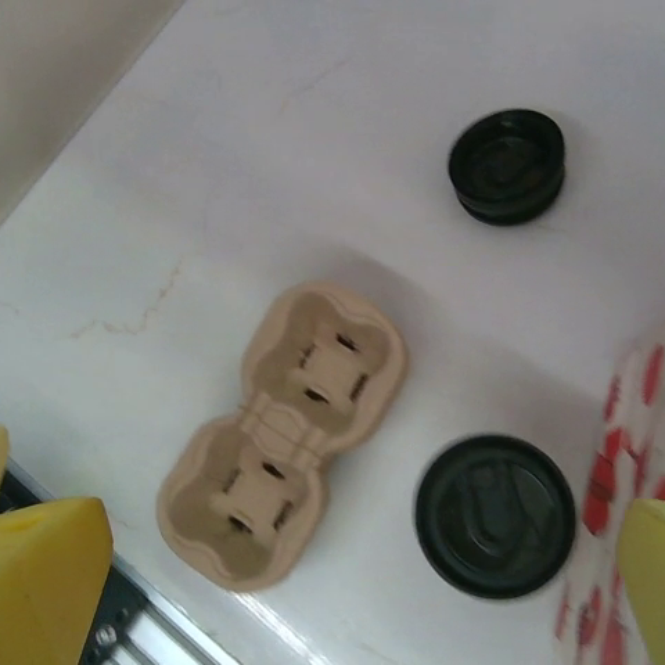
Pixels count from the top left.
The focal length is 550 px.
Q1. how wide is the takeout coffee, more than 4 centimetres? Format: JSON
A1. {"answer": true}

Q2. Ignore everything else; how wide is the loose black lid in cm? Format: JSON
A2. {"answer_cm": 8.9}

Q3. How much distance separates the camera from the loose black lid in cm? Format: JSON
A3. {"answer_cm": 44.1}

